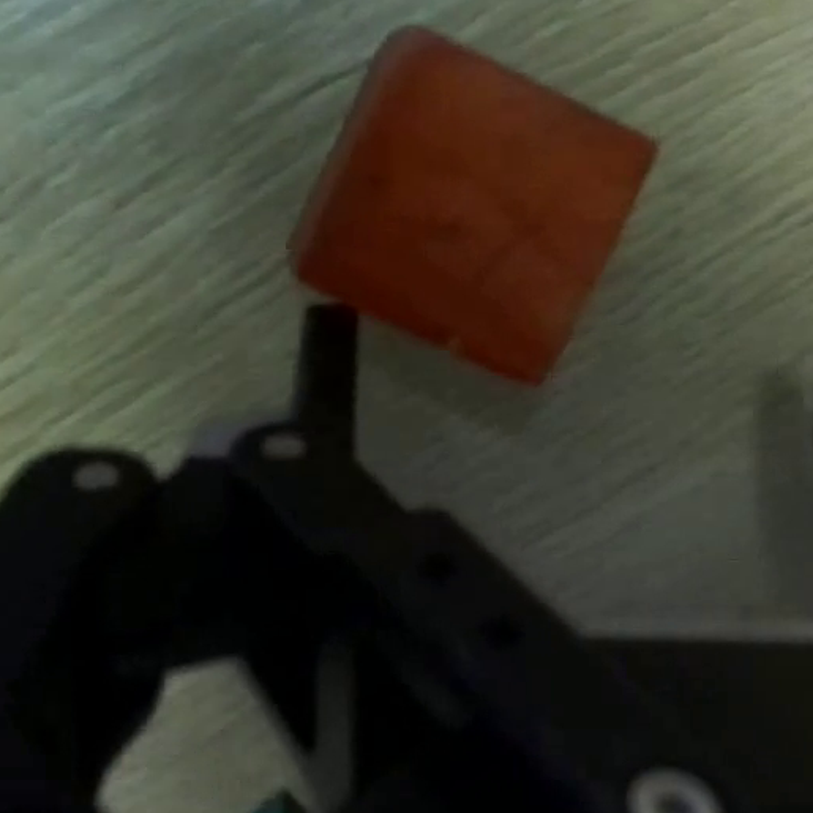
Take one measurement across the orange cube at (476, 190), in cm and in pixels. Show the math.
Actual span ≈ 3.9 cm
Edges: (410, 332), (528, 79)
Span in the image = √((528 − 410)² + (332 − 79)²) = 279 px
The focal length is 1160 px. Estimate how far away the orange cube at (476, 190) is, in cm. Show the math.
Distance from the camera = focal length × actual span / span in the image = 1160 × 3.9 / 279 = 16.2 cm
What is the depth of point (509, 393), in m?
0.199
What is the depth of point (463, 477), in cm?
20.1
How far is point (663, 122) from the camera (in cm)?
19.6
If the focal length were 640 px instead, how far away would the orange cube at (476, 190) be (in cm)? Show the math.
Distance from the camera = focal length × actual span / span in the image = 640 × 3.9 / 279 = 8.9 cm
